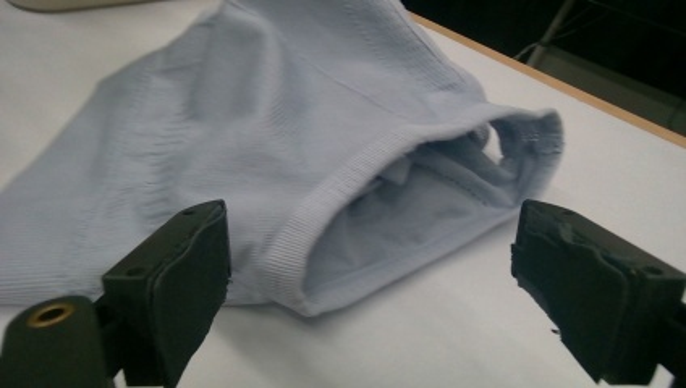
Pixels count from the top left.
Which is nearer to the camera, would you say: the surface at x=528, y=118 or the surface at x=254, y=256?
=> The surface at x=254, y=256
So how far away from us is the surface at x=59, y=110 in this picture?
=> Approx. 21.0 centimeters
What is the distance between the surface at x=254, y=149 and the surface at x=211, y=152, measured point to point?
=> Approx. 2.3 centimeters
Distance from camera to the surface at x=42, y=154: does it exceed 10 centimeters? True or false?
=> True
distance camera the surface at x=345, y=219
=> Approx. 18.1 centimeters
Tell me the distance from the viewpoint to the surface at x=211, y=152.
=> Approx. 18.5 centimeters
How far is the surface at x=59, y=110 to the surface at x=42, y=154?
=> Approx. 4.1 centimeters
Distance of the surface at x=254, y=149 from the lens?
=> Approx. 18.4 centimeters
